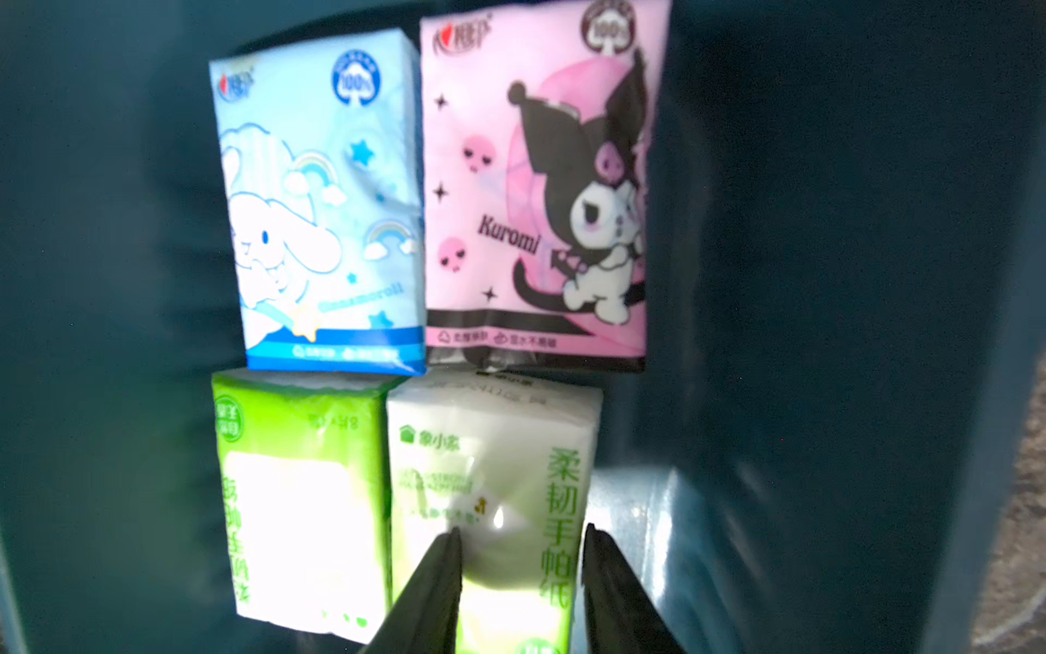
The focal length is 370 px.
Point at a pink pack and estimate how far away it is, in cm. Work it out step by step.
Pixel: (539, 80)
Endpoints: (425, 181), (646, 185)
Size in pixels = sqrt((646 - 425)**2 + (185 - 181)**2) = 221 px
Physical size ~ 4.8 cm
Depth = focal length * physical size / size in pixels = 370 * 4.8 / 221 = 8.0 cm
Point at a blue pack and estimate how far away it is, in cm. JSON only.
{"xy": [317, 110], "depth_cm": 8.3}
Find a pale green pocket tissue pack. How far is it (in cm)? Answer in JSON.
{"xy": [299, 425], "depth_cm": 9.5}
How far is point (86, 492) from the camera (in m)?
0.083
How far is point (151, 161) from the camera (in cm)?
8.8
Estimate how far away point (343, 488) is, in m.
0.096
